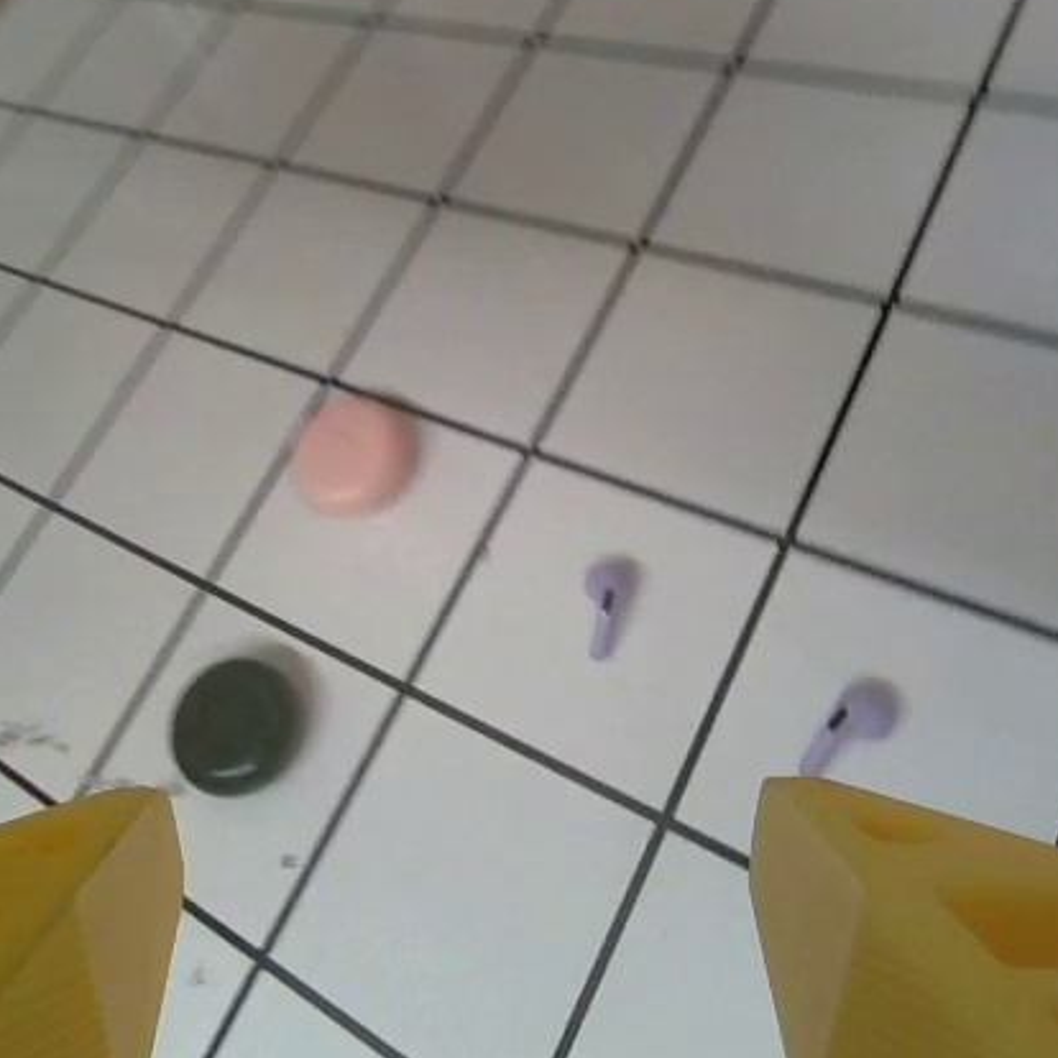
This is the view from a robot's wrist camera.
Which side of the photo, bottom or top, should a crop start from so that the black disc at 238,721 disappears before the pink disc at 353,453?
bottom
Starting from the centre of the picture, which direction leads toward the black disc at 238,721, left or right?
left
